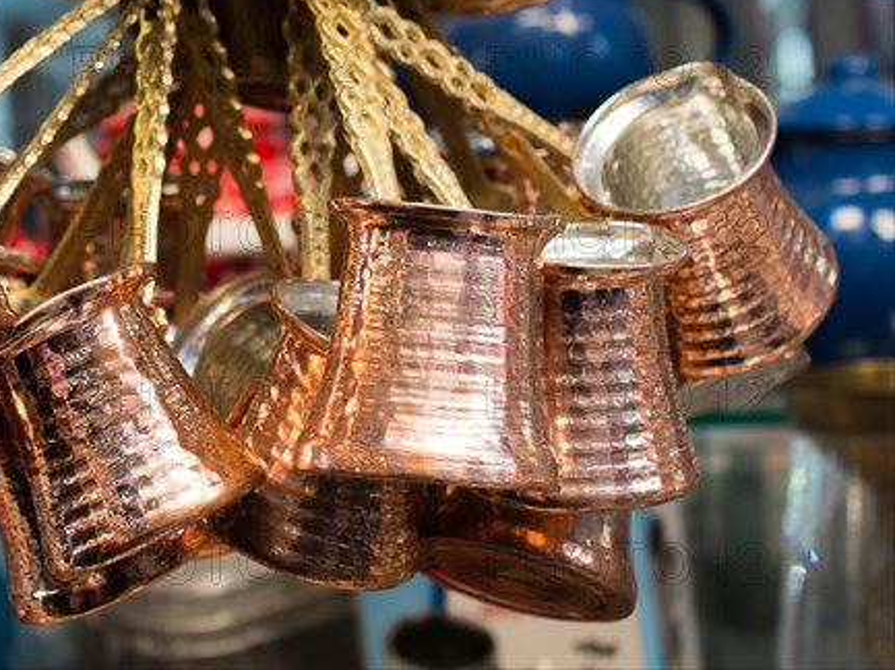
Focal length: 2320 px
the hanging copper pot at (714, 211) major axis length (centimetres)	10.3
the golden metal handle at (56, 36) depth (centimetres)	79.8
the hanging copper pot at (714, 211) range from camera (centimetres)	75.7
